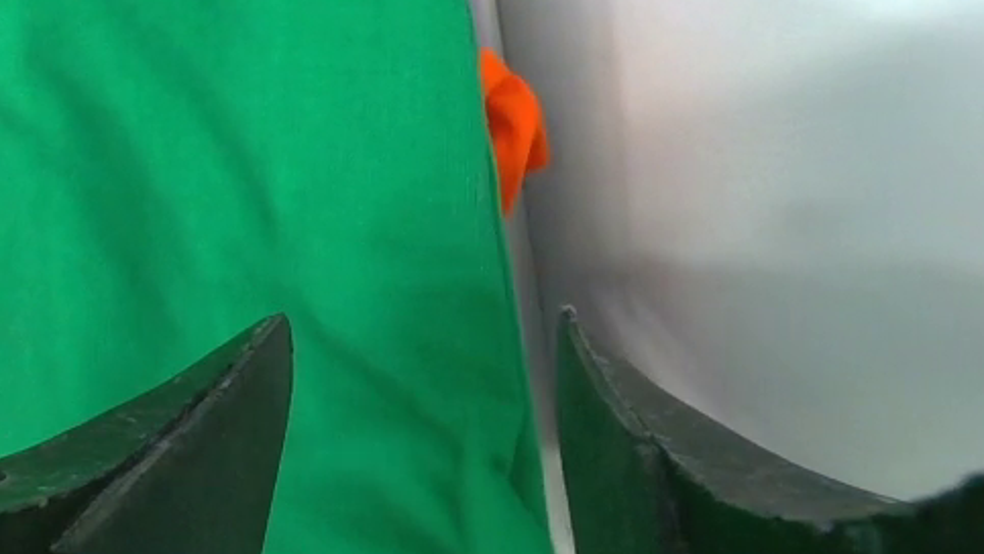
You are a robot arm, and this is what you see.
The green cloth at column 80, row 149 closer than 7 inches to the fingertips?
Yes.

